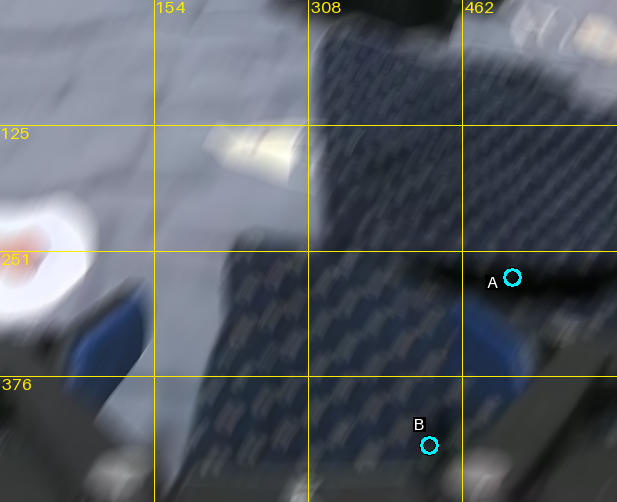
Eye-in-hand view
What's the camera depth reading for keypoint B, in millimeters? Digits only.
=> 182
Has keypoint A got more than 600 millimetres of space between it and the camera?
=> no
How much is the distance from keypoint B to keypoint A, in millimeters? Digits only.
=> 91
